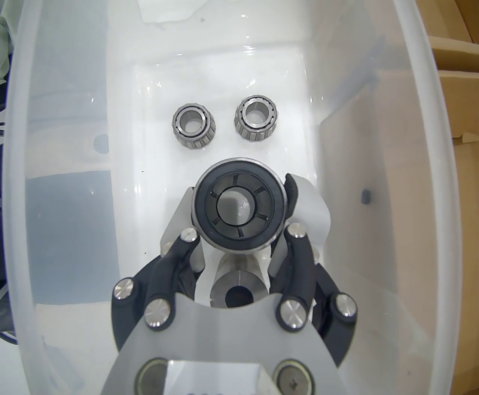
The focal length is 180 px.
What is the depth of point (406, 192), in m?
0.081
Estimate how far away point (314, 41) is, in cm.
15.0
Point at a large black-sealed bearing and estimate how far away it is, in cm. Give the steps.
Location: (208, 192)
Opposite edges: (232, 253), (245, 158)
Size in the image = √((245 − 232)² + (253 − 158)²) = 96 px
Physical size ≈ 5.2 cm
Depth = focal length × physical size / size in the image = 180 × 5.2 / 96 = 9.8 cm
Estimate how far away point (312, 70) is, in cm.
16.0
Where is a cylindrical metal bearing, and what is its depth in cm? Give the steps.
Location: (193, 123)
Opposite edges: (181, 107), (206, 144)
Size in the image = √((206 − 181)² + (144 − 107)²) = 45 px
Physical size ≈ 3.8 cm
Depth = focal length × physical size / size in the image = 180 × 3.8 / 45 = 15.2 cm
